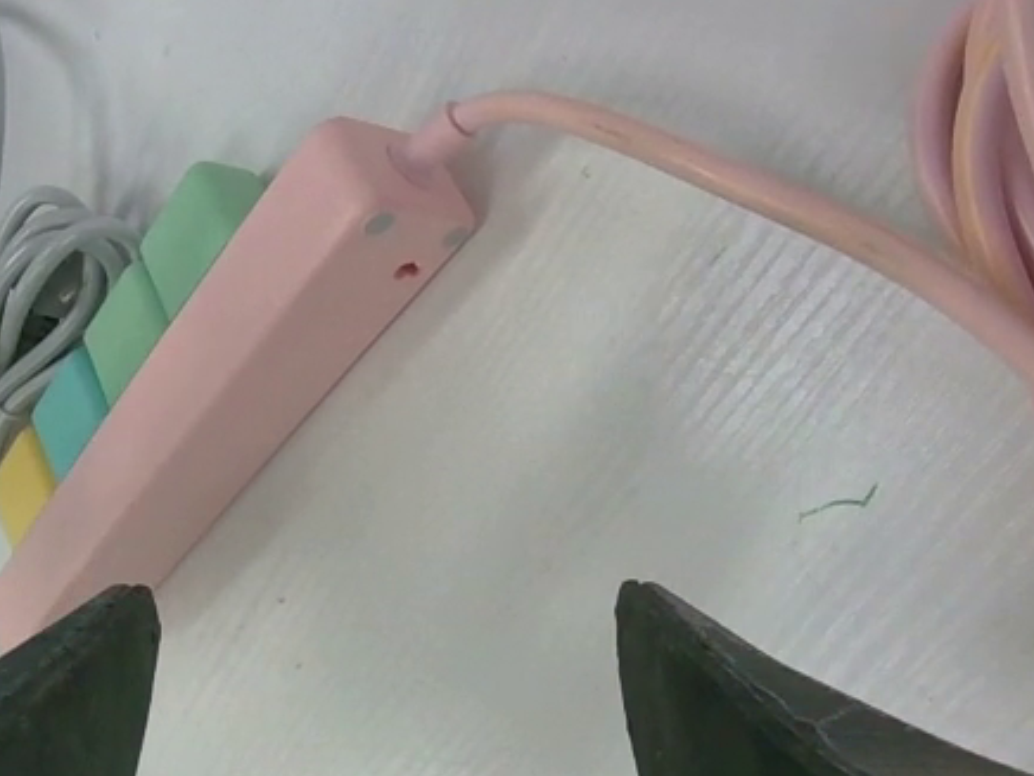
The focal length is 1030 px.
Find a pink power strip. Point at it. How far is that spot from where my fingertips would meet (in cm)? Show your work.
Where the fingertips would meet: at (380, 601), depth ≈ 15.0 cm
Pink power strip: at (349, 233), depth ≈ 23.6 cm
Forward = object depth - fingertip depth = 23.6 - 15.0 = 8.6 cm
Right of the fingertips ≈ -0.8 cm
Down from the fingertips ≈ -7.5 cm
Straight-line distance = sqrt(forward^2 + right^2 + down^2) = sqrt(8.6^2 + (-0.8)^2 + (-7.5)^2) = 11.4 cm
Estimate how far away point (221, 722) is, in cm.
34.5
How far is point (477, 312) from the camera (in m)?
0.264
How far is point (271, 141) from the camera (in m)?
0.310
